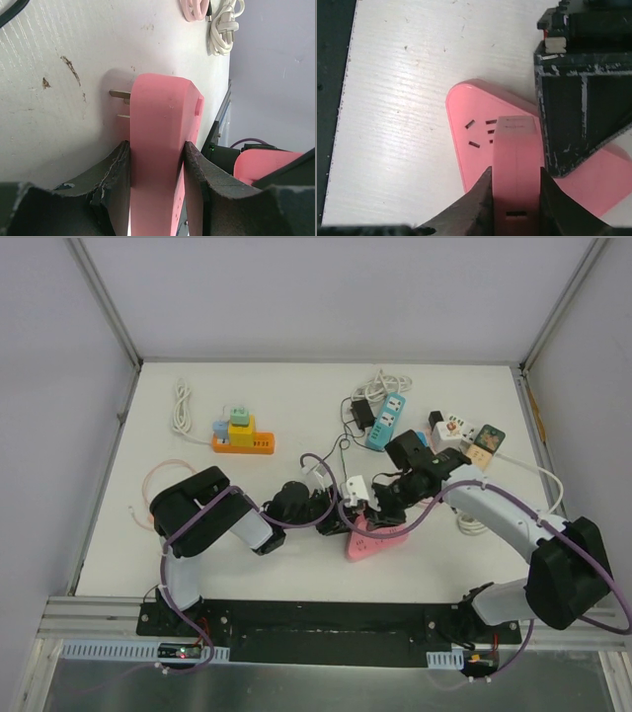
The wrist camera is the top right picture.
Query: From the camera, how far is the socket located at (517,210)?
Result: 110 mm
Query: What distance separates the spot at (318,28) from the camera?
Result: 251 mm
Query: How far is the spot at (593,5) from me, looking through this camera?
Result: 137 mm
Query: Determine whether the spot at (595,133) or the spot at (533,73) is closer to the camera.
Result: the spot at (595,133)
